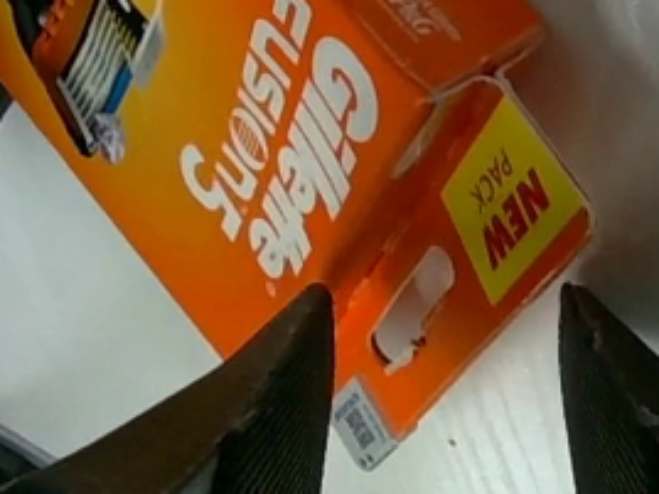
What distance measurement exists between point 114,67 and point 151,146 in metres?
0.015

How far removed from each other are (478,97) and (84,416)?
29.6 centimetres

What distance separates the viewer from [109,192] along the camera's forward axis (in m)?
0.198

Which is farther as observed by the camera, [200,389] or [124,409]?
[124,409]

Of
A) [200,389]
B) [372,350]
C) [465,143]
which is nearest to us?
[200,389]

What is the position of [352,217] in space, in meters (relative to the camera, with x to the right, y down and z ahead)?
(0.004, -0.004, 0.142)

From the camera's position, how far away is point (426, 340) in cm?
15.8

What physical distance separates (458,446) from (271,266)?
0.187 feet

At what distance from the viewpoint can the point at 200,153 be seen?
0.544ft

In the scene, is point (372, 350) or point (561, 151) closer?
point (561, 151)

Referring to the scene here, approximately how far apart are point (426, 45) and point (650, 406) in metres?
0.053

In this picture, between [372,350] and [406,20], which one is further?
[372,350]

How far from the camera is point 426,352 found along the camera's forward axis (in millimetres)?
160

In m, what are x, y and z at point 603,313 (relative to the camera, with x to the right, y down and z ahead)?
(0.037, 0.009, 0.127)

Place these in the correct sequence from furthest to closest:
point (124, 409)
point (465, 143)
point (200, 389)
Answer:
point (124, 409) > point (465, 143) > point (200, 389)

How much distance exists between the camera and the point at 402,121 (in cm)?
12.3

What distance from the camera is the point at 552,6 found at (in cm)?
12.2

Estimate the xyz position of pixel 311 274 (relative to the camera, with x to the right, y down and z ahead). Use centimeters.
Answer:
(-0.3, 0.4, 15.9)

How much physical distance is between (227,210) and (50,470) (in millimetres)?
85

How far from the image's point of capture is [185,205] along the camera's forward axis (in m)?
0.178

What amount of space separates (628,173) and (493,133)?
19 mm

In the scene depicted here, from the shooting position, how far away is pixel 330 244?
0.150m

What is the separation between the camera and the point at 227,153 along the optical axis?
0.523 ft
